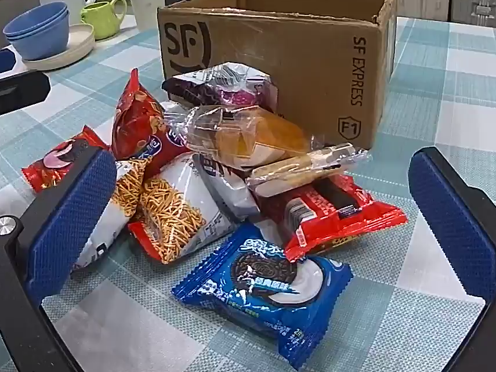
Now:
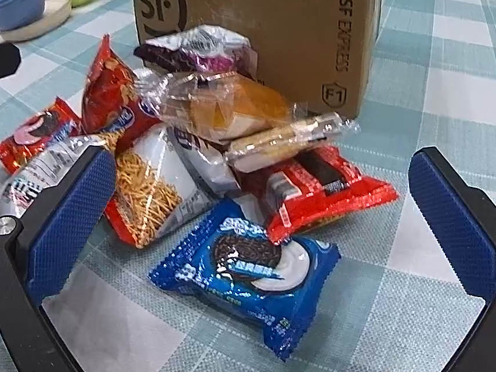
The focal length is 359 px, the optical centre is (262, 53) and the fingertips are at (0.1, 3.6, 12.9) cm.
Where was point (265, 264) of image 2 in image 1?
[281, 280]
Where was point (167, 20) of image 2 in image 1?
[192, 57]
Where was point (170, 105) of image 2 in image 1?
[196, 135]
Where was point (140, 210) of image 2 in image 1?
[167, 230]
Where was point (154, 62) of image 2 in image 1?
[180, 96]
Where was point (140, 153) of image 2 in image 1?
[167, 178]
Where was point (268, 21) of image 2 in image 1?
[288, 59]
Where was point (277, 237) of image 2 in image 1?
[293, 256]
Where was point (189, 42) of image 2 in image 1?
[214, 78]
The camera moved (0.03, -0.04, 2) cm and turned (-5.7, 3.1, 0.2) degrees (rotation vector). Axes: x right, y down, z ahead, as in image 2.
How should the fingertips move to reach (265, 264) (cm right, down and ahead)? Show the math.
Same point in image 1: (281, 280)
Lens distortion: too large to triangulate
Depth ~ 16.0 cm
Right of the camera ~ 0.1 cm
Down from the camera ~ 10.8 cm
Offset = (right, down, depth) - fingertips = (0.1, 10.8, 16.0) - (0.1, 3.6, 12.9) = (0.0, 7.2, 3.1) cm
Between the fingers? no
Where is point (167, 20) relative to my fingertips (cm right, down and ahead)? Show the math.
Same point in image 1: (192, 57)
Lens distortion: small
Without the rotation = (192, 57) rotated by (5.7, -3.1, -0.2) degrees = (171, 21)
Disparity in x = 171 - 167 = 4 px, too small to triangulate
Depth ~ 33.9 cm
Right of the camera ~ -9.2 cm
Down from the camera ~ -3.2 cm
Offset = (right, down, depth) - fingertips = (-9.2, -3.2, 33.9) - (0.1, 3.6, 12.9) = (-9.3, -6.8, 21.0) cm
Between the fingers? no
